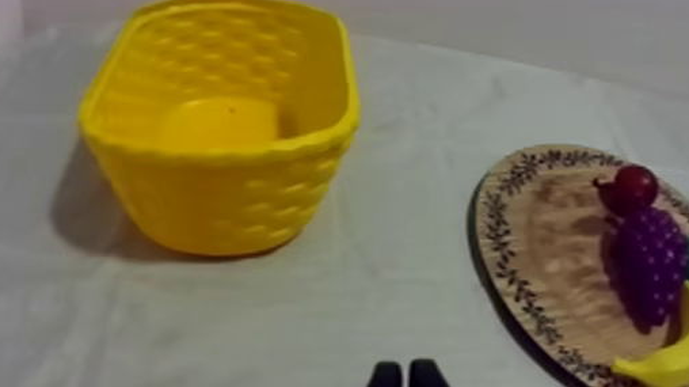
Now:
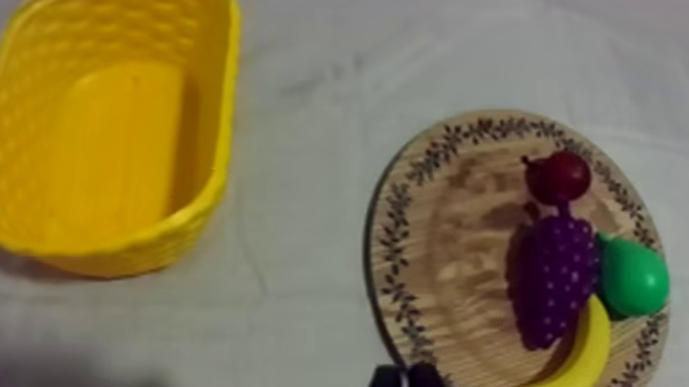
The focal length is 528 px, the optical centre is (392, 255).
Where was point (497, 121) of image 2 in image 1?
[564, 153]
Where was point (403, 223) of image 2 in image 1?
[503, 223]
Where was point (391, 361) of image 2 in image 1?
[515, 341]
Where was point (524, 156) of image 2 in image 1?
[594, 180]
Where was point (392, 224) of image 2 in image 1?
[494, 223]
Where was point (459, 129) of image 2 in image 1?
[534, 157]
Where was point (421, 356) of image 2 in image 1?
[545, 332]
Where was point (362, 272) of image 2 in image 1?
[472, 263]
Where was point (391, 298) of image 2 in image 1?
[506, 281]
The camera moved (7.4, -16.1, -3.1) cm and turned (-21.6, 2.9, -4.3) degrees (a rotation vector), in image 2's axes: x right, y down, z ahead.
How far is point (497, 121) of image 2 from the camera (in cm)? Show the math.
Same point in image 1: (564, 153)
Lens distortion: too large to triangulate
Estimated depth ≈ 51.9 cm
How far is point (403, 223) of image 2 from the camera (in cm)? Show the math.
Same point in image 1: (503, 223)
Lens distortion: small
Corrected for the turn = (503, 223) rotated by (21.6, -2.9, 4.3) degrees = (495, 18)
Parallax in y = 18 − 223 = -205 px
Pixels from centre = 18 − 255 = -237 px
Depth = (focal length × move down − pixels from centre × move ahead) ÷ parallax = (528 × (-16.1) − (-237) × (-3.1)) ÷ (-205) = (-8500.8 − 734.7) ÷ (-205) = -9235.5 ÷ (-205) = 45.1 cm
